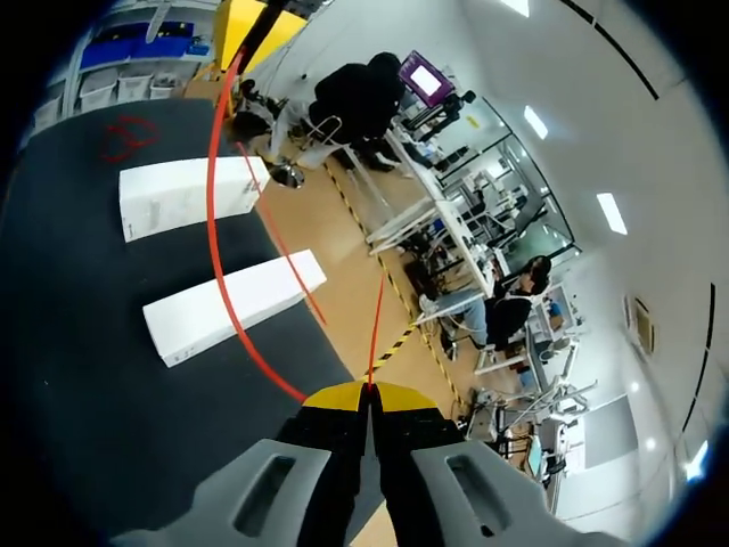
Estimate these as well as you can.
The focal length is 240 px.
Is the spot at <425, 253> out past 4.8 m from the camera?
no
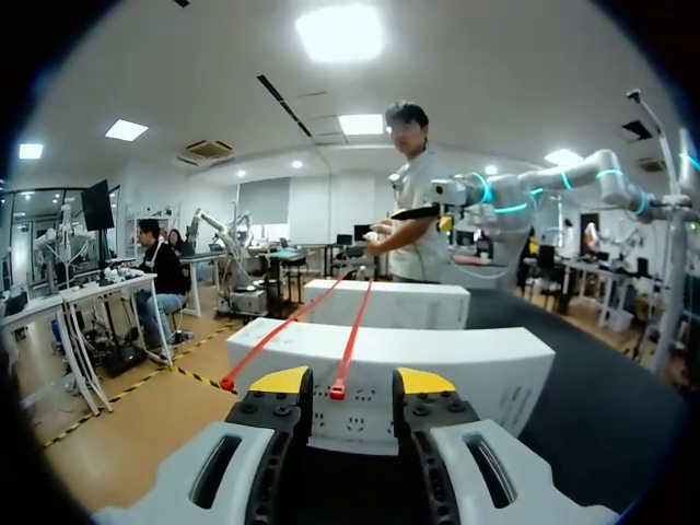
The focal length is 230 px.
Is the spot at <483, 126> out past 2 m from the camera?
yes
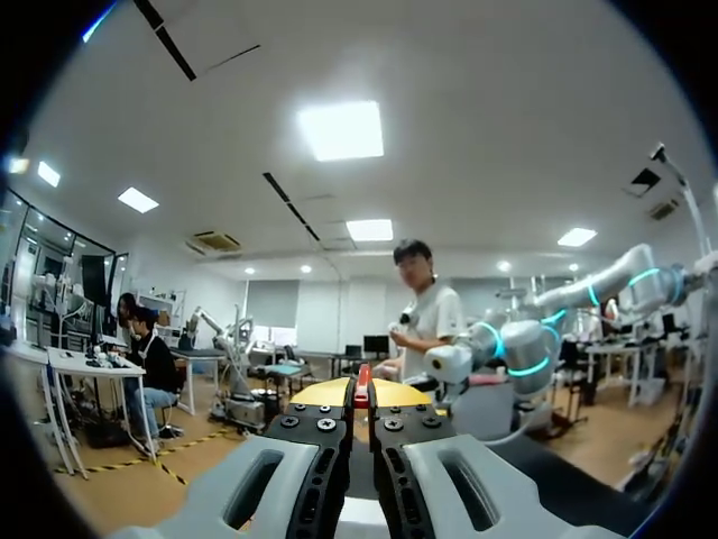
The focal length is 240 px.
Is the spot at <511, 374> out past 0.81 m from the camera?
no
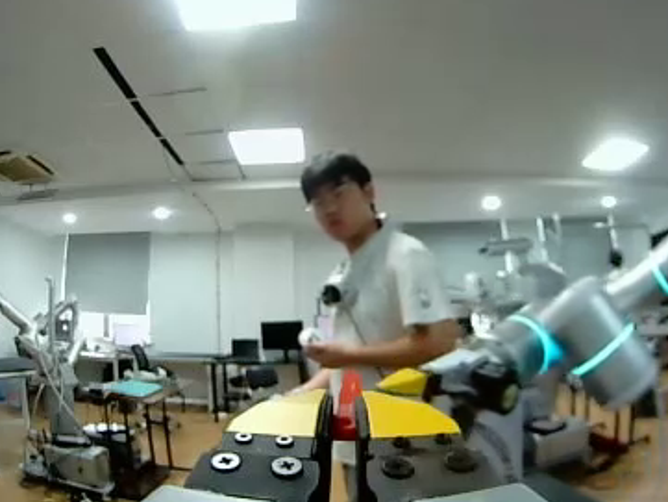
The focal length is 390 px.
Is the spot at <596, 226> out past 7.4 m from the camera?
no
